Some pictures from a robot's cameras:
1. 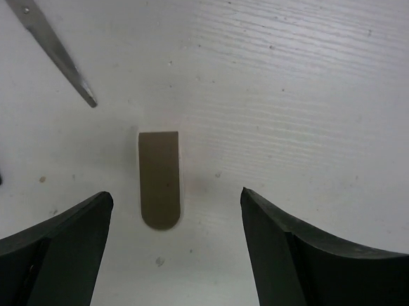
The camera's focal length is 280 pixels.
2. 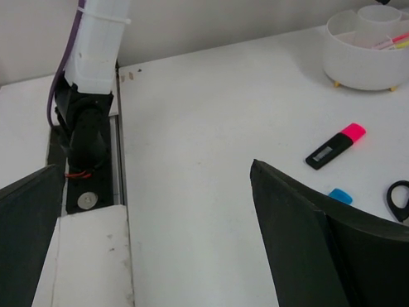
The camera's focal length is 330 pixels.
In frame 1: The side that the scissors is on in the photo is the left.
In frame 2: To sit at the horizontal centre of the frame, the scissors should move left.
